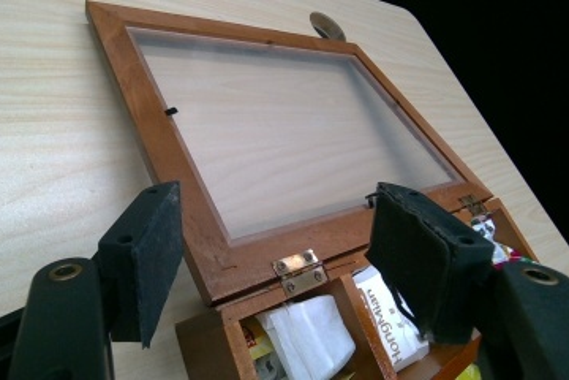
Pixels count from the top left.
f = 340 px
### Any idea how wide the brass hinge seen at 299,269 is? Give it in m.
About 0.015 m

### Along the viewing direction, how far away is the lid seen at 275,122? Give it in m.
About 0.260 m

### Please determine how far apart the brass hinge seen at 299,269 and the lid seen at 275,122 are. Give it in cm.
About 14.1 cm

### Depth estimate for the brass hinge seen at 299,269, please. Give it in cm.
About 14.7 cm

